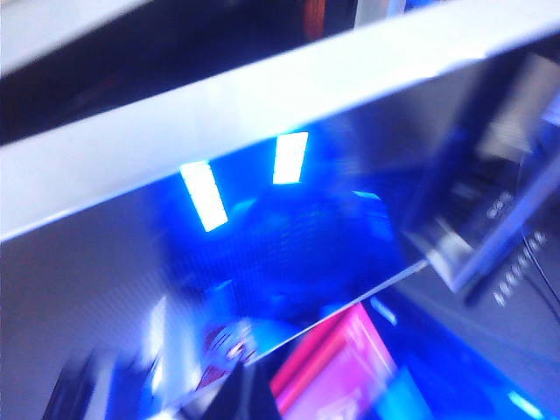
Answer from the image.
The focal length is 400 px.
[request] Give me the difference in range between point (351, 344) and point (132, 33), the first being farther. [cm]
[reply] Roughly 40.8 cm
[request] Is it the case that point (45, 86) lies farther from the camera than point (317, 347)? True or false?
[reply] False
[request] Work out how far point (317, 347) is from point (514, 360). [cm]
[reply] Roughly 28.9 cm
[request] is the camera less than 100 cm away from point (514, 360)
True or false?
[reply] True
[request] Which of these two is further from the camera: point (80, 49), point (322, 374)?
[reply] Point (322, 374)
[request] Give the 3D distance separating point (322, 374) and point (132, 33). [cm]
[reply] Roughly 50.4 cm
